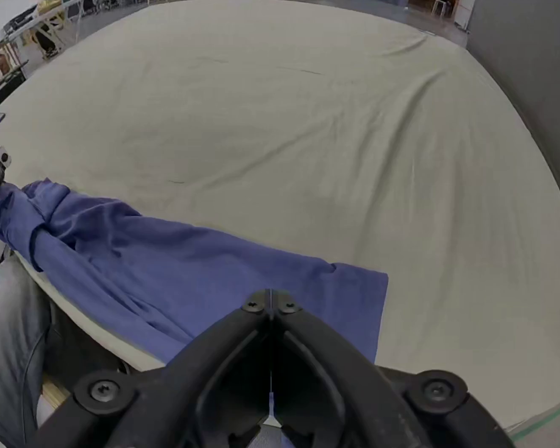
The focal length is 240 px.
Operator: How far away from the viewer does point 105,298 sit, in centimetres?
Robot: Approximately 21.4 cm
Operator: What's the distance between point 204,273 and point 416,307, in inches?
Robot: Approximately 9.2 in
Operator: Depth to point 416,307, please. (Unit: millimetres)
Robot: Approximately 234 mm
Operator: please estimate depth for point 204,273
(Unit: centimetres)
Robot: Approximately 24.3 cm
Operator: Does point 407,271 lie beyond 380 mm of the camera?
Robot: No
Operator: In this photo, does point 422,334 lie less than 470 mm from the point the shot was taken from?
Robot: Yes
